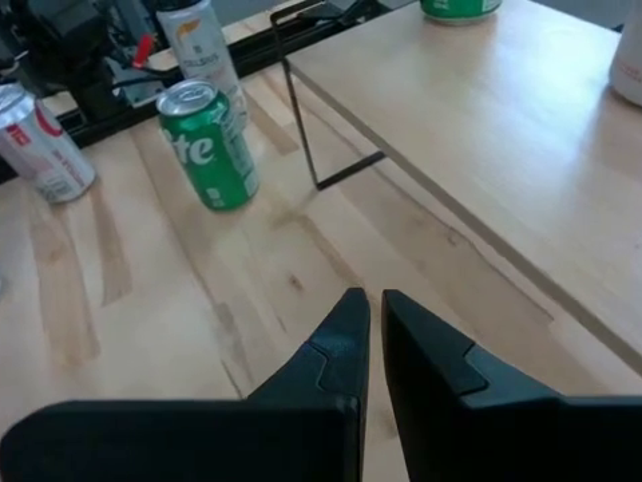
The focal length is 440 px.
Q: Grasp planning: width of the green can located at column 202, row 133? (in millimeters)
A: Around 60 mm.
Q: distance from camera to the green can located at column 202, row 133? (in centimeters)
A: Around 37.5 cm.
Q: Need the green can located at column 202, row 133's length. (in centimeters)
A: Around 12.6 cm.
